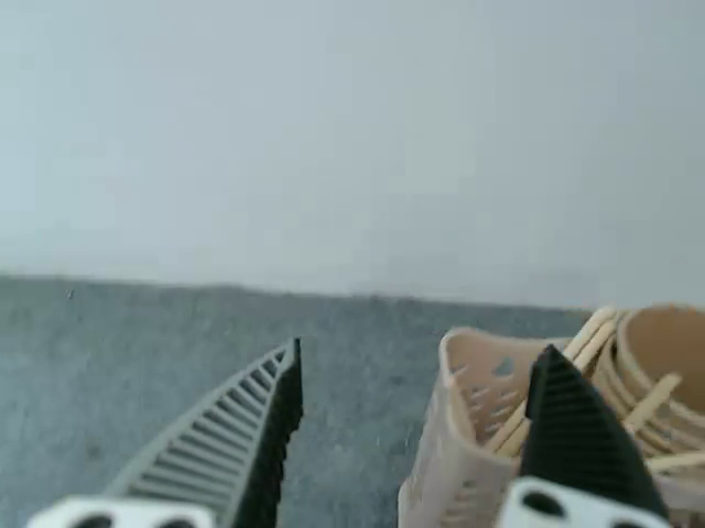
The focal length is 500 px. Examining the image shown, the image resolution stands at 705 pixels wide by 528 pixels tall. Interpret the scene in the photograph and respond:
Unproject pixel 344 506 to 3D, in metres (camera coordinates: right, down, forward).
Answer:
(-0.005, 0.155, 0.323)

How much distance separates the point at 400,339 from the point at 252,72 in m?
0.264

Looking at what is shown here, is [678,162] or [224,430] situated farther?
[678,162]

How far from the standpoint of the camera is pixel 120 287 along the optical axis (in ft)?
1.617

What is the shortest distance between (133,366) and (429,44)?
355 mm

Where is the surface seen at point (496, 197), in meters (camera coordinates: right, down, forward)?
(0.135, -0.066, 0.465)

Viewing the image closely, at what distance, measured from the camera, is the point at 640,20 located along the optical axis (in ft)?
1.195

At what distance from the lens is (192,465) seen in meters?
0.082

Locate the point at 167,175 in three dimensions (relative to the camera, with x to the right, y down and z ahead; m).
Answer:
(-0.175, -0.088, 0.475)

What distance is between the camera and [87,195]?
493 millimetres

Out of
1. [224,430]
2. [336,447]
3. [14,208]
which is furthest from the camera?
[14,208]

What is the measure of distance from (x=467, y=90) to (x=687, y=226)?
258mm

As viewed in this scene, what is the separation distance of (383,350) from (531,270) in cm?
18.6

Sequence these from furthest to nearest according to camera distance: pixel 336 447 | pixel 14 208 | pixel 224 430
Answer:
1. pixel 14 208
2. pixel 336 447
3. pixel 224 430

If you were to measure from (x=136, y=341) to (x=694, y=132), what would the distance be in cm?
50.9

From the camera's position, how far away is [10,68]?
42.0 centimetres

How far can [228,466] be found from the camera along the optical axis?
8.3 centimetres

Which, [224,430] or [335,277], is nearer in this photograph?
[224,430]

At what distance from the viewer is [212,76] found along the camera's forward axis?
41.3cm

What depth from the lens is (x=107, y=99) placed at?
433mm

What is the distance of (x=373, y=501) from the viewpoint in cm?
32.8

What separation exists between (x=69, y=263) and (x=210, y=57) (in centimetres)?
28.9

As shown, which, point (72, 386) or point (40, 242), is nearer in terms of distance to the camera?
point (72, 386)
